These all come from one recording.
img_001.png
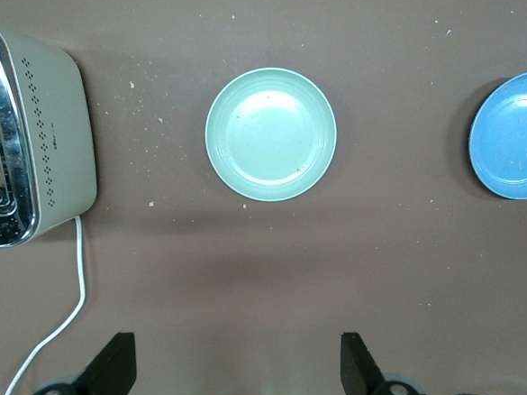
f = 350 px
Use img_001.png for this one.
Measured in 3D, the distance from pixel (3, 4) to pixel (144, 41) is 201 mm.
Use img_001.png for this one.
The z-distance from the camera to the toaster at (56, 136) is 427 mm.
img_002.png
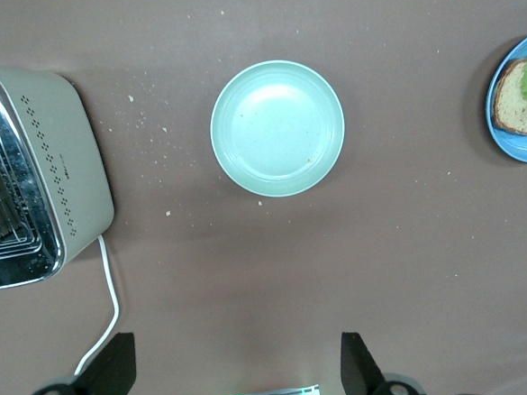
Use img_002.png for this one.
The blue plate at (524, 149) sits 550 mm from the camera.
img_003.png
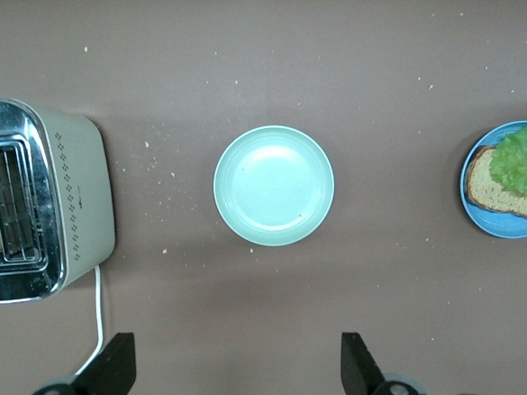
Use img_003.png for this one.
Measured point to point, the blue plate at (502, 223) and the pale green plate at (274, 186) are 404 mm apart.
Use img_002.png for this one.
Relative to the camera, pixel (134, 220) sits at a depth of 575 mm.
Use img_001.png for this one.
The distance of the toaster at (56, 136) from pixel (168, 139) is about 161 mm.
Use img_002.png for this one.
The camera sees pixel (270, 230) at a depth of 587 mm.
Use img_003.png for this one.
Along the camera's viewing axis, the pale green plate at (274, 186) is 595 mm out.
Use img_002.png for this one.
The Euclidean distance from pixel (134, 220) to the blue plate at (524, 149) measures 636 mm.
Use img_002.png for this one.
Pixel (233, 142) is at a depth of 539 mm.
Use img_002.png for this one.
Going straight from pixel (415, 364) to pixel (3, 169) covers 745 mm.
